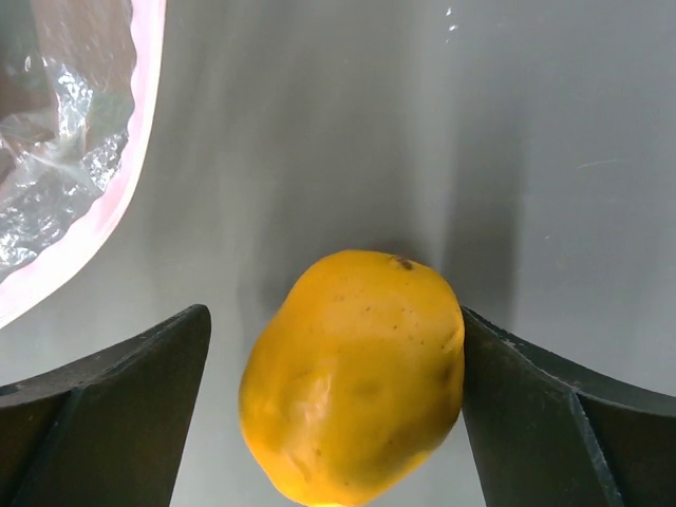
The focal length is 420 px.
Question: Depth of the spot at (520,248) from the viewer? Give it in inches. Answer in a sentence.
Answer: The distance between the lens and the spot at (520,248) is 5.8 in.

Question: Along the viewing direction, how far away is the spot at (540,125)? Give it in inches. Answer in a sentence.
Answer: From the viewpoint of this photo, the spot at (540,125) is 5.5 in away.

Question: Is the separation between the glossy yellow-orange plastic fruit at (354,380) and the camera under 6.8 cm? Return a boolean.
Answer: false

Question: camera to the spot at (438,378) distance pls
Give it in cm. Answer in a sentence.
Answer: The spot at (438,378) lies at roughly 11.2 cm from the camera.

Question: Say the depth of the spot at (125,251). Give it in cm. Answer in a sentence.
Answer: In camera coordinates, the spot at (125,251) has a depth of 18.0 cm.

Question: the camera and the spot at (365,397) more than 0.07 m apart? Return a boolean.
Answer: true

